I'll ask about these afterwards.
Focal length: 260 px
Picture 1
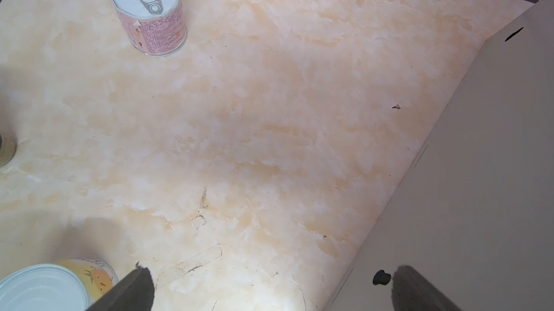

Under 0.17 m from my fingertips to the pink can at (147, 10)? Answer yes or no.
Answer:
no
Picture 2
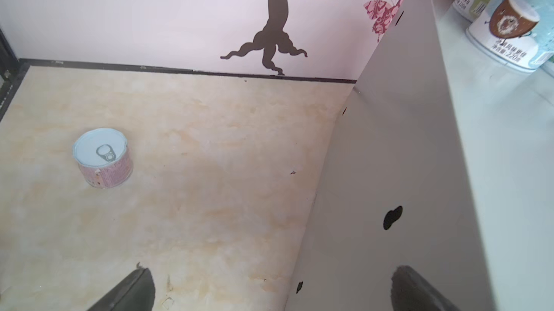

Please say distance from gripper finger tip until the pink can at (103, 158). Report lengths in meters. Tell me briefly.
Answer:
The fingertips are 0.401 m from the pink can at (103, 158).
